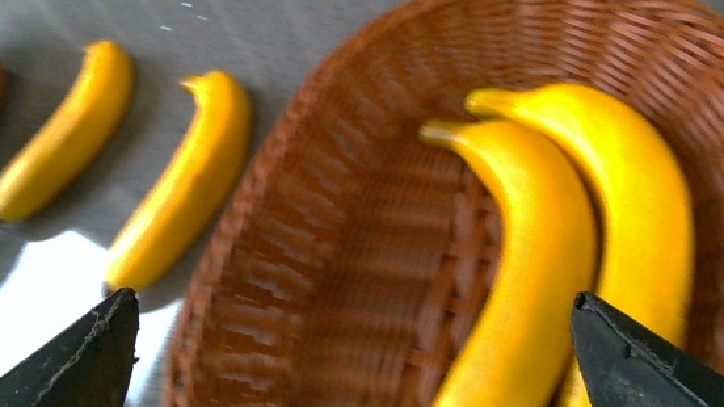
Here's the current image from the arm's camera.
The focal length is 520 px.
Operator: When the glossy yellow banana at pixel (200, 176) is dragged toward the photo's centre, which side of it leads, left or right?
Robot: Right.
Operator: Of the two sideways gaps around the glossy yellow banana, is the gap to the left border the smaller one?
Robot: Yes.
